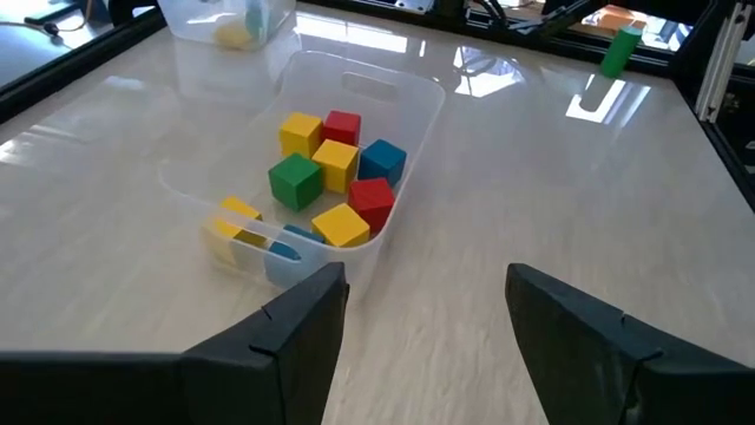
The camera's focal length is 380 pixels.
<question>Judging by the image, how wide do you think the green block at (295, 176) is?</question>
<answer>roughly 4.4 cm</answer>
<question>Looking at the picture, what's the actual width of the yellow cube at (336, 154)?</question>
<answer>Maybe 3.7 cm.</answer>
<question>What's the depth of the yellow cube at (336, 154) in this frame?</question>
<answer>It's 31.1 cm away.</answer>
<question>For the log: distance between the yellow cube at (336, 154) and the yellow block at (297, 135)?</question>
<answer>~4.2 cm</answer>
